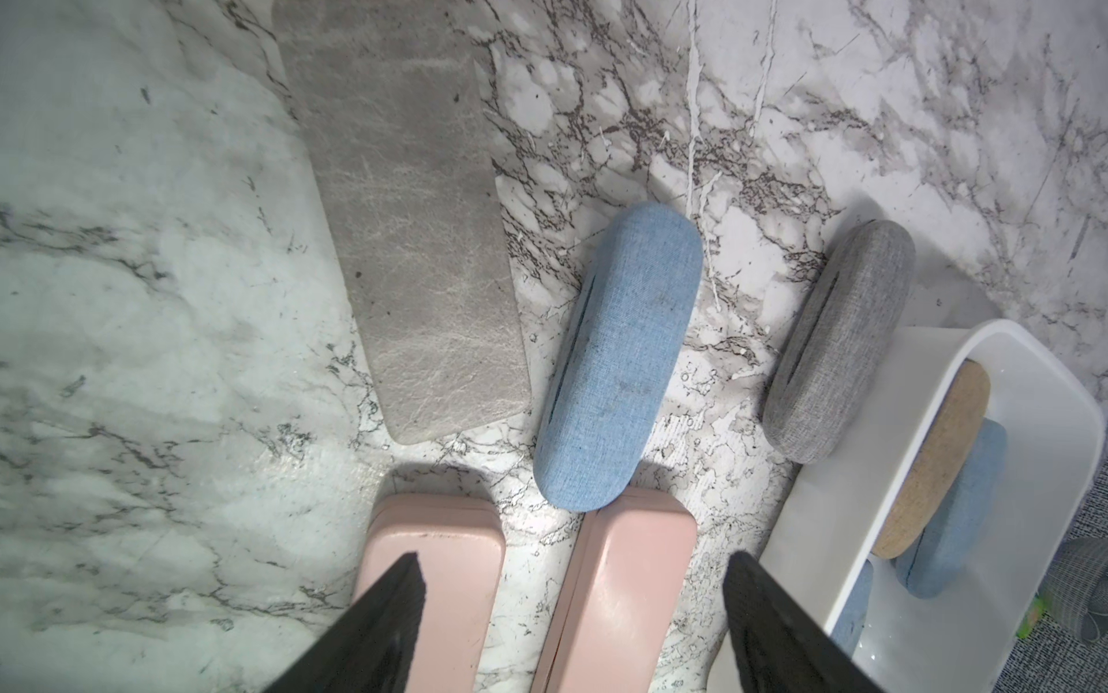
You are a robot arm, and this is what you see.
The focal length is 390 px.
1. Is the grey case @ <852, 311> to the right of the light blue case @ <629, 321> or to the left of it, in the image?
Right.
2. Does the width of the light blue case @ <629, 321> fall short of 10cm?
Yes.
